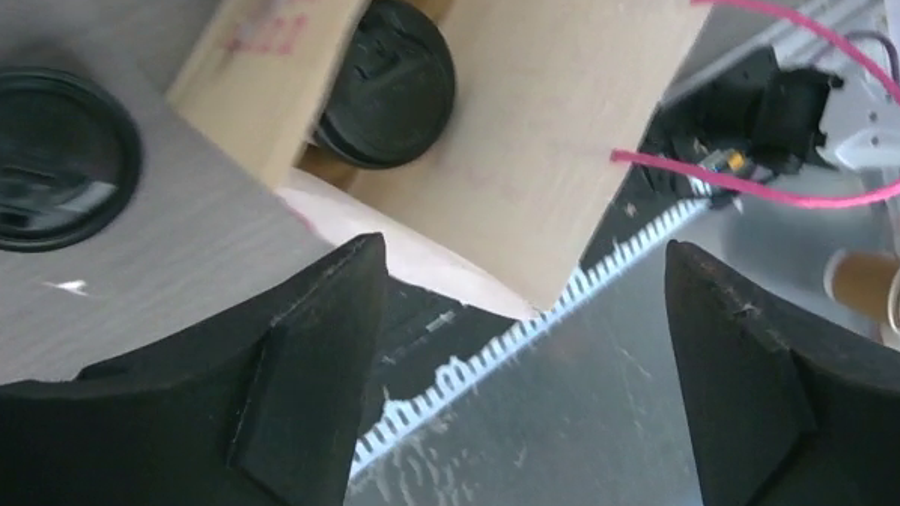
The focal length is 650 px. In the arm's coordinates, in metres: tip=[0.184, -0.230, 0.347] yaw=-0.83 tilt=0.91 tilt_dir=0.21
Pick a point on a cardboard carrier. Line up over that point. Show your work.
Cardboard carrier: at (572, 35)
Where the gripper would land: (254, 144)
Error right in the picture ≈ 0.115 m
Error up in the picture ≈ 0.062 m
Picture right, in the arm's axes = (cos(yaw), sin(yaw)) = (cos(-0.83), sin(-0.83)) = (0.675, -0.738)
Picture up, in the arm's axes = (-sin(yaw), cos(yaw)) = (0.738, 0.675)
Move = error right · picture right + error up · picture up = 0.115 · (0.675, -0.738) + 0.062 · (0.738, 0.675) = (0.123, -0.043) m
Target = tip + move = (0.184, -0.230) + (0.123, -0.043) = (0.307, -0.273) m
Distance to move = √(0.123² + (-0.043)²) = 0.130 m
Lined up before the move (within 0.02 m)? 0.130 ≥ 0.02, so no
